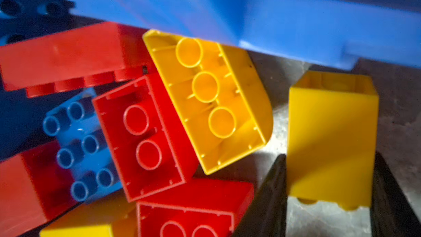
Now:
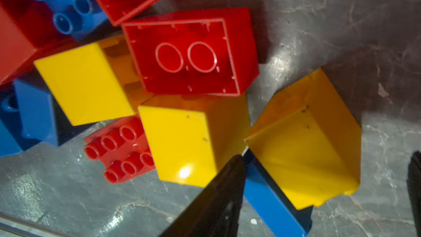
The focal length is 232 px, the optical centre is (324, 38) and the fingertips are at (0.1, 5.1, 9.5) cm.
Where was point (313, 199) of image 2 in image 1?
out of view
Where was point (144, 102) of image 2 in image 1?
out of view
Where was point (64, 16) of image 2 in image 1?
[83, 185]
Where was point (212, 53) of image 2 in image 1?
out of view
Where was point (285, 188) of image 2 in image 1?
out of view
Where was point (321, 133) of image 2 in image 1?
out of view
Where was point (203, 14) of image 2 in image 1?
[215, 206]
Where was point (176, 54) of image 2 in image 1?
[180, 233]
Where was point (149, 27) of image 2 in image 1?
[162, 208]
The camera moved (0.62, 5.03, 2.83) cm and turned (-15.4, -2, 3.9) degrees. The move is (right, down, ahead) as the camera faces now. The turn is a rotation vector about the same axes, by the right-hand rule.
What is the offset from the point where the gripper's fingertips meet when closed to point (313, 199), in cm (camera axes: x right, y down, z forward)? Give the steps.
Same point in image 1: out of view, so can't triangulate
Depth by eye: about 9.7 cm
Right of the camera: about -0.5 cm
Down from the camera: about 6.3 cm
Offset = (right, down, depth) - fingertips = (-0.5, 6.3, 9.7) - (0.1, 5.1, 9.5) = (-0.6, 1.2, 0.2) cm
Would the fingertips close on that exact spot? maybe
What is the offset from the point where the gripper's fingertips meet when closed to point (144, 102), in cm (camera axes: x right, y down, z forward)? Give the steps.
Same point in image 1: out of view, so can't triangulate
Depth by eye: about 9.9 cm
Right of the camera: about -7.8 cm
Down from the camera: about 2.5 cm
Offset = (right, down, depth) - fingertips = (-7.8, 2.5, 9.9) - (0.1, 5.1, 9.5) = (-7.9, -2.6, 0.4) cm
Would the fingertips close on that exact spot? no
